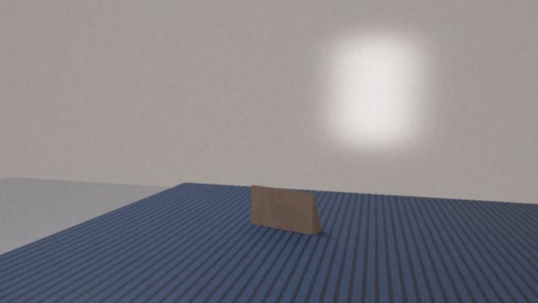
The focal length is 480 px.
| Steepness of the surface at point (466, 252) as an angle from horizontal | 0° |
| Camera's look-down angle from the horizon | 5° |
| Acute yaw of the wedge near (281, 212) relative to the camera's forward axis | 57° |
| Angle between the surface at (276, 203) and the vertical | 0° |
